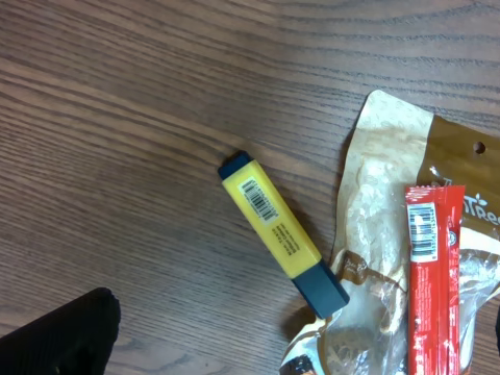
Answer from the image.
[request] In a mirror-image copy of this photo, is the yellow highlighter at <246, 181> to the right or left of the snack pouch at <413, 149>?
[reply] right
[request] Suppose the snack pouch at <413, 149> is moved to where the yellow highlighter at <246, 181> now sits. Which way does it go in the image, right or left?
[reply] left
